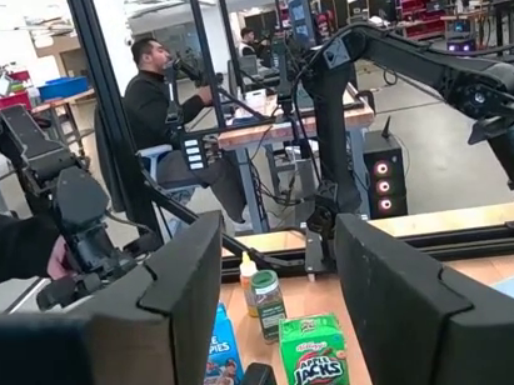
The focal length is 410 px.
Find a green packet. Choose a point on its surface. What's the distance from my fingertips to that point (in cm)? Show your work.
Where the fingertips would meet: pixel (284, 231), depth ≈ 10.9 cm
Green packet: pixel (312, 335), depth ≈ 47.1 cm
Ahead = object depth - fingertip depth = 47.1 - 10.9 = 36.2 cm
Right of the fingertips ≈ 6.7 cm
Down from the fingertips ≈ 18.3 cm
Straight-line distance = √(ahead² + right² + down²) = √(36.2² + 6.7² + 18.3²) = 41.1 cm
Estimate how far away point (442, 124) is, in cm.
418.2
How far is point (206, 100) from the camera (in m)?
2.360
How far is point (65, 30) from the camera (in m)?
5.139
